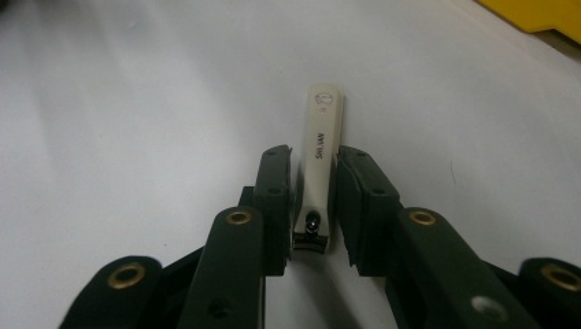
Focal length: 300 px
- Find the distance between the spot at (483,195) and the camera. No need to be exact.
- 0.11 meters or so.
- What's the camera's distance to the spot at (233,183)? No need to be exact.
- Maybe 0.11 meters.
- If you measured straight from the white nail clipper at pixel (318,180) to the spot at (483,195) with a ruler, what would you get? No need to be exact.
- Best guess: 0.07 meters.
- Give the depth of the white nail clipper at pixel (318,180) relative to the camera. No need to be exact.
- Depth: 0.09 meters.
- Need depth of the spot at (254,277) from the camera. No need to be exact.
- 0.05 meters or so.
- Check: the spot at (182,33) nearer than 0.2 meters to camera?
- Yes
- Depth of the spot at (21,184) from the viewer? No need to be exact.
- It's about 0.11 meters away.
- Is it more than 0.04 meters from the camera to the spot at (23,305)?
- Yes
